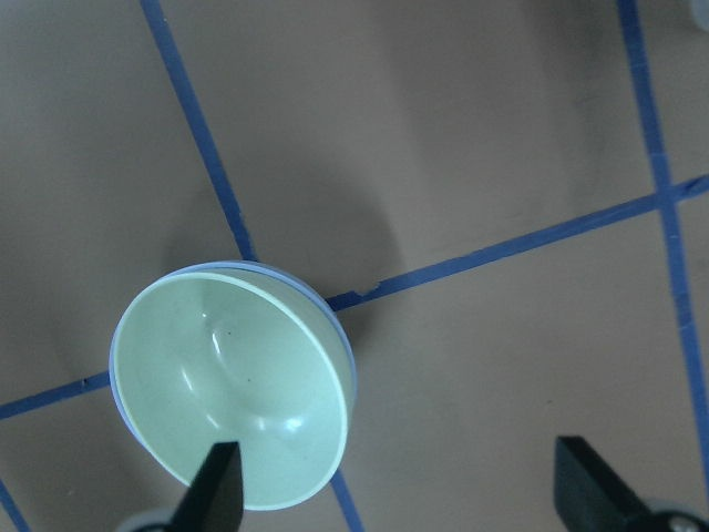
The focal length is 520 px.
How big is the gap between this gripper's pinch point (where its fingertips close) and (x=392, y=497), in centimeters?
22.9

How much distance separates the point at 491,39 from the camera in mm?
283

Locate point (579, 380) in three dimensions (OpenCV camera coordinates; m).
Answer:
(0.145, 0.074, 0.334)

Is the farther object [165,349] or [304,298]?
[165,349]

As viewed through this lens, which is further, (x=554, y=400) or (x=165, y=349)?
(x=554, y=400)

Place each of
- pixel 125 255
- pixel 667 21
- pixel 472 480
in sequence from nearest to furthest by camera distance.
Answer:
pixel 667 21 → pixel 125 255 → pixel 472 480

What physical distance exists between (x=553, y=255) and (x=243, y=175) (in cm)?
19.3

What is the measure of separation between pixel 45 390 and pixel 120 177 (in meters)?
0.16

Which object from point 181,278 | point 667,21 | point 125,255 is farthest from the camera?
point 125,255

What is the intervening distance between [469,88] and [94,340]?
0.933 feet

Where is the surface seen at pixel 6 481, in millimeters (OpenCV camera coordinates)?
(-255, 157, 372)

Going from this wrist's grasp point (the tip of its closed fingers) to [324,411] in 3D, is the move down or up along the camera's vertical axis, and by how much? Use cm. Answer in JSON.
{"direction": "down", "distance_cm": 3.0}

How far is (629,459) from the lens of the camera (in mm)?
348

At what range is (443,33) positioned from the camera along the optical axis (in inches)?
11.15

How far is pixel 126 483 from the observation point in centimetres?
36.9

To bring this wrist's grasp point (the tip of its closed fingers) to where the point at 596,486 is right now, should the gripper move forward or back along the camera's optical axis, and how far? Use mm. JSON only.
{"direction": "back", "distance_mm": 41}

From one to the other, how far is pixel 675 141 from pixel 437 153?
0.445 feet

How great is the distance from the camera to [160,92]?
0.30 metres

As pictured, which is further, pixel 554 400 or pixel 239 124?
pixel 554 400

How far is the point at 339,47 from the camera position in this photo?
28.7cm

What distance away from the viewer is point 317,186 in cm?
30.8

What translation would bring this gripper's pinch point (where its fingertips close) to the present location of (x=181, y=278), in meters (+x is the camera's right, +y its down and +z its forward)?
(-0.097, -0.051, 0.090)

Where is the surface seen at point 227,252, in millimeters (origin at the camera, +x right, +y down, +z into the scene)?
(-81, -9, 322)

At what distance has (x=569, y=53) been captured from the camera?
0.28 meters

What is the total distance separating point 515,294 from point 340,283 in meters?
0.11

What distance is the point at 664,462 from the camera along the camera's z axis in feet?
1.14

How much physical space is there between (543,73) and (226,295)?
22.1 cm
